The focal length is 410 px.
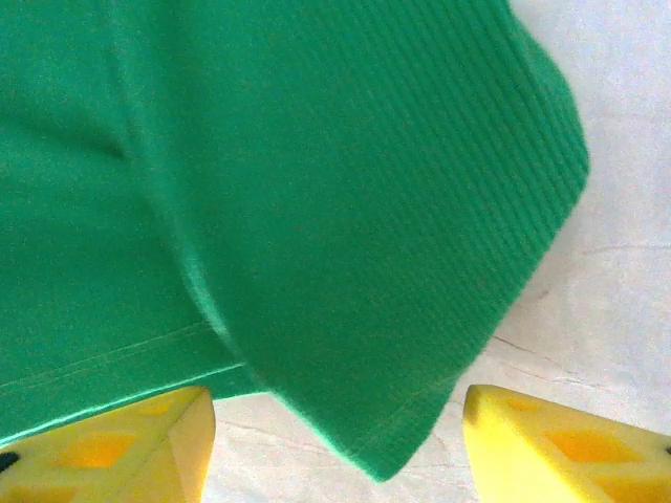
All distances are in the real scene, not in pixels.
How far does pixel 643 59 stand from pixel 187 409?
0.355 ft

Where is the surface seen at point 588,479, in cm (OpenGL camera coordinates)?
(3.5, -3.1, -5.6)

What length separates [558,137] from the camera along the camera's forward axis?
3.16 inches

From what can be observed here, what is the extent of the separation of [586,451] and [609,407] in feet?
0.141

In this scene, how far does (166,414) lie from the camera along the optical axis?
7.7cm

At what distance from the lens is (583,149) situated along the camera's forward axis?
82 mm

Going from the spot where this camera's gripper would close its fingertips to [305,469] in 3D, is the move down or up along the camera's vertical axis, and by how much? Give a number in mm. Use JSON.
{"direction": "down", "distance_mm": 41}

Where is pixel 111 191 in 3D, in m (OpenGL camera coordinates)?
(-0.058, 0.016, -0.109)

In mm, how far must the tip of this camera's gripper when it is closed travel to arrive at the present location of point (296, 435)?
54

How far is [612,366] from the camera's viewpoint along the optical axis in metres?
0.099

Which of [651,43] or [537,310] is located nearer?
[651,43]

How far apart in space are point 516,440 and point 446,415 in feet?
0.173

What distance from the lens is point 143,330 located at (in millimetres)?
113

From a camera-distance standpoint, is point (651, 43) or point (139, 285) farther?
point (139, 285)

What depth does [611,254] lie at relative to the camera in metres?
0.089

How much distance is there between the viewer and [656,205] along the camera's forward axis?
0.275 ft

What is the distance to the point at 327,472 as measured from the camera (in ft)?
0.461

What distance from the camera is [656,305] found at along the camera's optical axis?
91 millimetres

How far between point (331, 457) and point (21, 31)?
148mm

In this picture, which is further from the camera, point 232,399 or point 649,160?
point 232,399

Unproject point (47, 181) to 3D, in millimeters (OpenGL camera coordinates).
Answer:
(-74, 19, -107)

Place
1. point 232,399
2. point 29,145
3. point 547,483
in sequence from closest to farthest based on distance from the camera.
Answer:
point 547,483 → point 29,145 → point 232,399

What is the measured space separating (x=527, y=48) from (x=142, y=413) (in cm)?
10.0

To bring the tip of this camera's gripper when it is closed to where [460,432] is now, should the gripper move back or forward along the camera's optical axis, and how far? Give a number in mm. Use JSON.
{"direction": "forward", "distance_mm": 26}

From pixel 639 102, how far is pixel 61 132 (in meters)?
0.131

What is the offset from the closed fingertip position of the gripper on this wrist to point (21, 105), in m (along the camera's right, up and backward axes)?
(-0.080, 0.072, -0.010)

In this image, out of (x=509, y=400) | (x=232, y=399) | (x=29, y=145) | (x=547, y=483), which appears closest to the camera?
(x=547, y=483)
